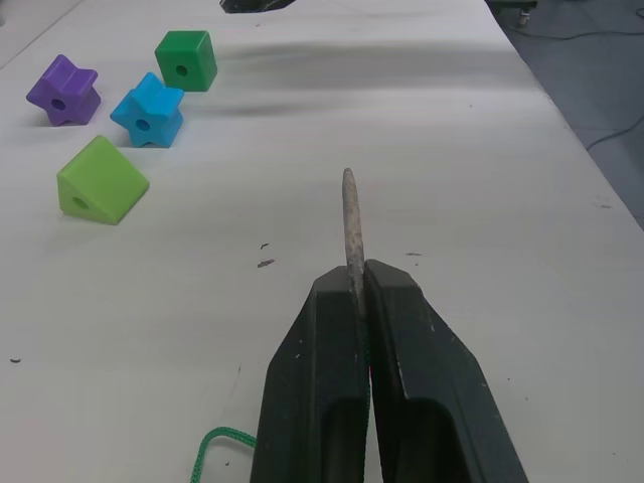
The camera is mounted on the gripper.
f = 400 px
Prompt: Which lies at a shorter distance from the camera: the dark green cube at [186, 60] or the blue star-shaped block at [147, 112]?
Response: The blue star-shaped block.

Prompt: Does the spot at [228, 142] lie farther from the camera than the light green wedge-shaped block at [100, 181]?
Response: Yes.

Prompt: Determine whether the spot at [107, 156] is positioned farther from the camera than the purple star-shaped block at [62, 91].
Response: No.

Prompt: Work out whether the spot at [467, 291] or the spot at [499, 137] is the more distant one.
Response: The spot at [499, 137].

Prompt: Can you tell how far the spot at [556, 310] is from the camera? Round it.
Response: 0.15 m.

Prompt: Pick the farther one: the spot at [319, 126] or the spot at [515, 265].
Response: The spot at [319, 126].

Prompt: distance from the blue star-shaped block at [147, 112] to the dark green cube at [186, 60]? Round it.
Response: 0.06 m.

Prompt: Let me check the distance from the spot at [107, 156] to the purple star-shaped block at [62, 91]. Round it.
Response: 0.08 m.

